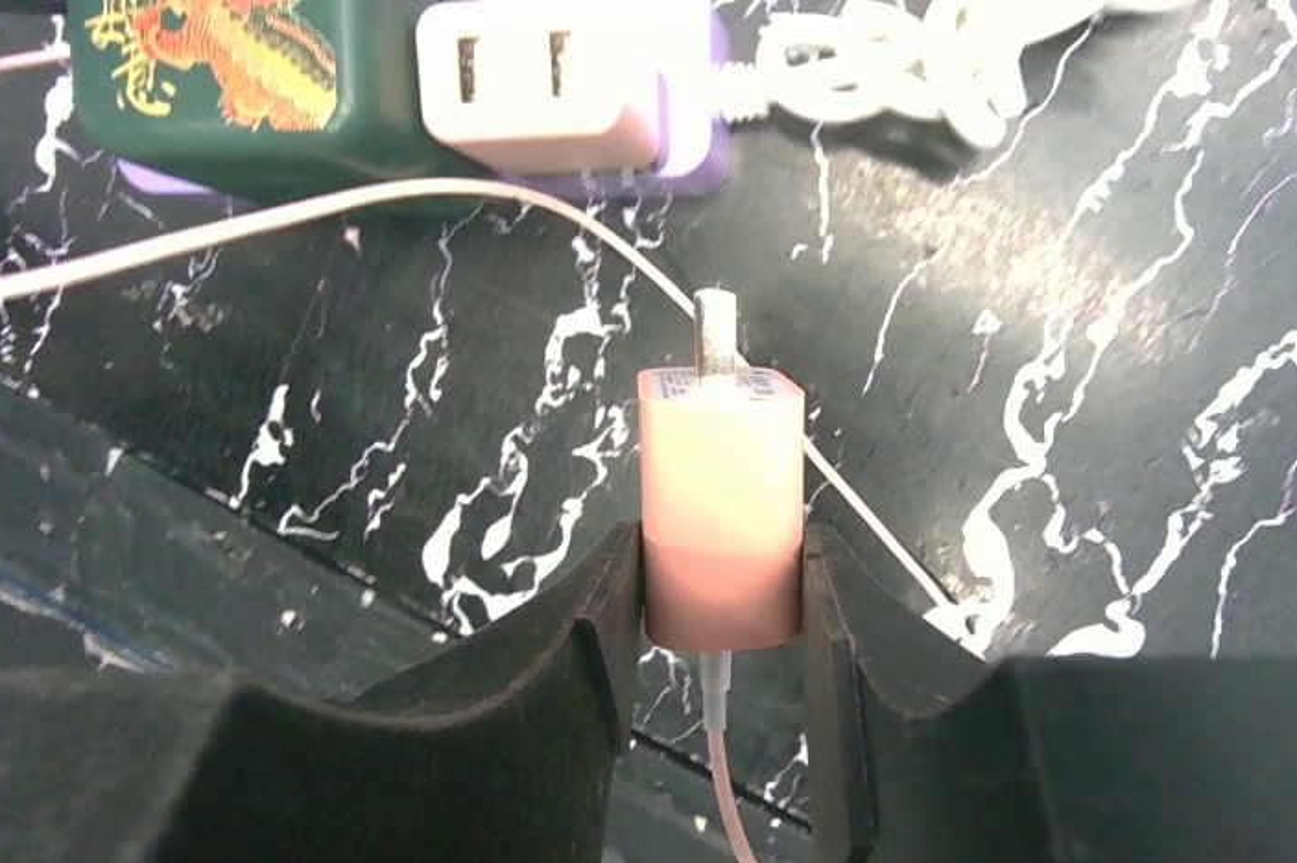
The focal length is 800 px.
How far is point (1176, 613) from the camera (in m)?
0.235
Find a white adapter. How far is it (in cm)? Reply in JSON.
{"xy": [537, 74], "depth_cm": 15.1}
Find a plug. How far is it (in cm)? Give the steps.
Location: (722, 419)
Edge pixels: (721, 292), (721, 650)
Apparent span = 650 - 292 = 358 px
True span ≈ 6.0 cm
Distance = focal length · true span / apparent span = 800 · 6.0 / 358 = 13.4 cm
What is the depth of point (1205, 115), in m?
0.210
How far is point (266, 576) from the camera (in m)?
0.263
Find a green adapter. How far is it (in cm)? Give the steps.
Location: (244, 93)
Edge pixels: (76, 101), (417, 101)
Apparent span = 417 - 76 = 341 px
True span ≈ 5.9 cm
Distance = focal length · true span / apparent span = 800 · 5.9 / 341 = 13.8 cm
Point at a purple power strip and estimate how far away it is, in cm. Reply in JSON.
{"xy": [696, 157], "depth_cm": 19.5}
